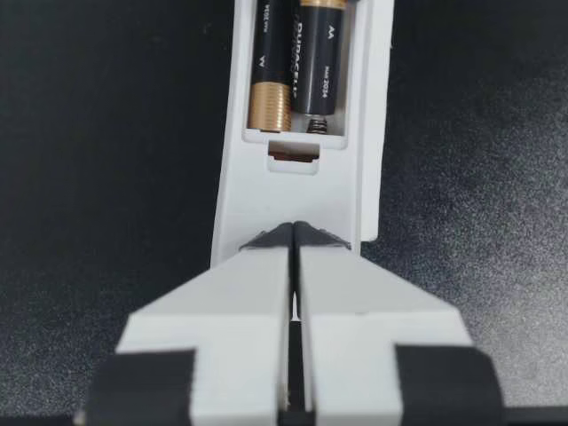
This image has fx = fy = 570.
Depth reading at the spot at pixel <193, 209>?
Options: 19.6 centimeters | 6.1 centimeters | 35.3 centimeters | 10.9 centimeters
19.6 centimeters
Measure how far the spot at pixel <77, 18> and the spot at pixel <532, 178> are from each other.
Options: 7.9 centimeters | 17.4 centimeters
17.4 centimeters
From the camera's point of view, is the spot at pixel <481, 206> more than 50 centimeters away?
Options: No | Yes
No
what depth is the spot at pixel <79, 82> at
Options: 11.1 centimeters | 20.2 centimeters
20.2 centimeters
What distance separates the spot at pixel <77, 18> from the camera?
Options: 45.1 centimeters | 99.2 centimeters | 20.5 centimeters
20.5 centimeters
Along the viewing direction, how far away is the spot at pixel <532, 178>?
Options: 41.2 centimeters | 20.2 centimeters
20.2 centimeters
